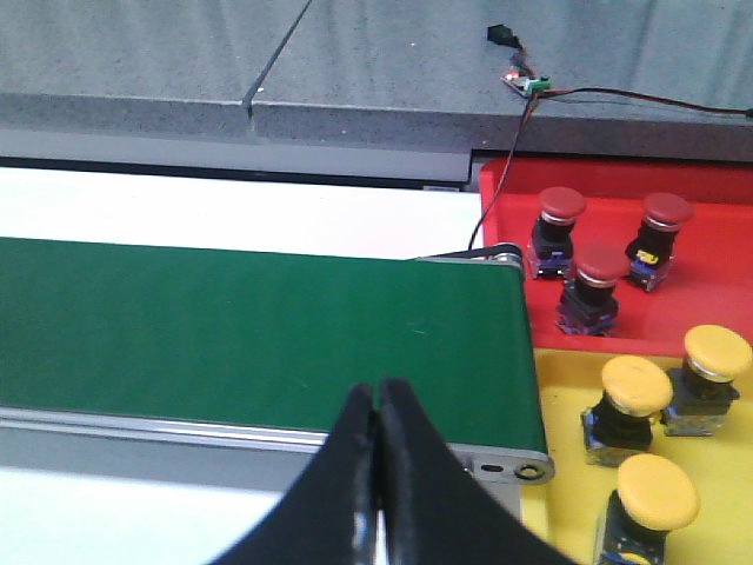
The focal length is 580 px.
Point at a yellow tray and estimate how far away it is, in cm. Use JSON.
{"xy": [562, 509], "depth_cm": 35.5}
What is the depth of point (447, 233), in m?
0.56
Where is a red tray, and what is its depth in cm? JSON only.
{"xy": [707, 288], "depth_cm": 49.2}
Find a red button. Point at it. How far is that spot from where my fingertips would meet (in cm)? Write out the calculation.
Where the fingertips would meet: pixel (388, 428), depth ~ 11.7 cm
Red button: pixel (667, 208), depth ~ 45.2 cm
Forward = object depth - fingertip depth = 45.2 - 11.7 = 33.5 cm
Right of the fingertips ~ 22.5 cm
Down from the fingertips ~ -7.8 cm
Total distance = sqrt(forward**2 + right**2 + down**2) = sqrt(33.5**2 + 22.5**2 + (-7.8)**2) = 41.1 cm
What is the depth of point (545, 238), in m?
0.48
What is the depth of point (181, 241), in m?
0.56
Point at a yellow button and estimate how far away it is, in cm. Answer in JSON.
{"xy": [657, 493], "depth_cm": 28.3}
